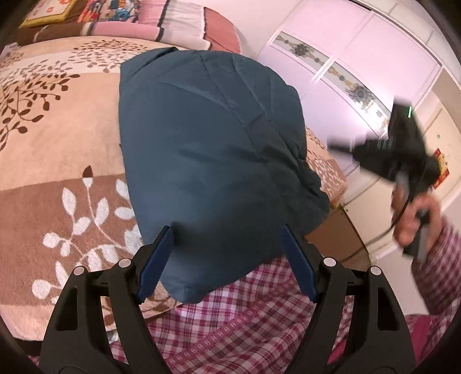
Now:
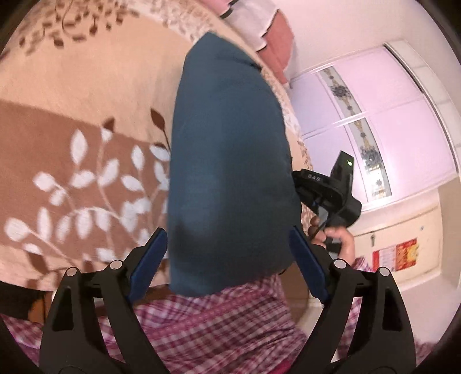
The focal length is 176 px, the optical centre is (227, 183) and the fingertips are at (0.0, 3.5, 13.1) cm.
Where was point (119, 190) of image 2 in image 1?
[115, 223]
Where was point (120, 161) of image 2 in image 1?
[108, 198]
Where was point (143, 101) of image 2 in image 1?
[110, 141]
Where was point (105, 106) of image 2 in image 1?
[79, 159]
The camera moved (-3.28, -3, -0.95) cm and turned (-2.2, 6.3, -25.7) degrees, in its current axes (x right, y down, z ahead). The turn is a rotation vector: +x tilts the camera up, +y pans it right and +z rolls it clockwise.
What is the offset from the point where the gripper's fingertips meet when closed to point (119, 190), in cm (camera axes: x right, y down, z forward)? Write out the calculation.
In image 1: (115, 223)
Lens distortion: too large to triangulate
Estimated depth ~ 15.5 cm
Right of the camera ~ -11.0 cm
Down from the camera ~ 0.7 cm
Offset = (right, down, depth) - fingertips = (-11.0, 0.7, 15.5) - (0.0, 3.5, 13.1) = (-11.0, -2.8, 2.4) cm
Between the fingers? no
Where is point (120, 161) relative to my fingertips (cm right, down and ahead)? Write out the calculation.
In image 1: (108, 198)
Lens distortion: too large to triangulate
Estimated depth ~ 16.0 cm
Right of the camera ~ -11.3 cm
Down from the camera ~ -2.3 cm
Offset = (right, down, depth) - fingertips = (-11.3, -2.3, 16.0) - (0.0, 3.5, 13.1) = (-11.3, -5.8, 2.9) cm
Between the fingers? no
